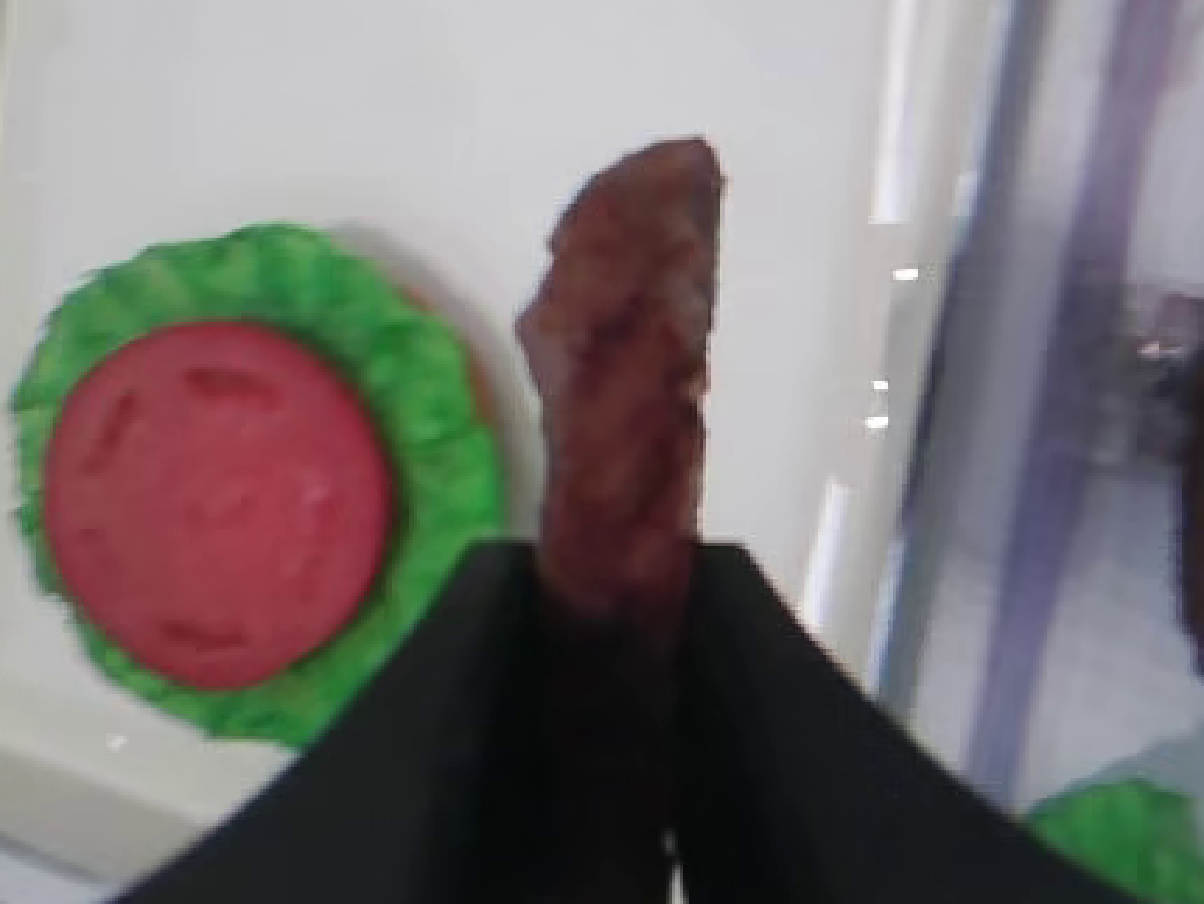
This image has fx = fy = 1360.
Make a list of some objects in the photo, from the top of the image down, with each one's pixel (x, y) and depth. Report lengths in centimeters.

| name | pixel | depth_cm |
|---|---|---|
| green lettuce leaf | [410, 368] | 29.8 |
| red tomato slice | [219, 499] | 30.2 |

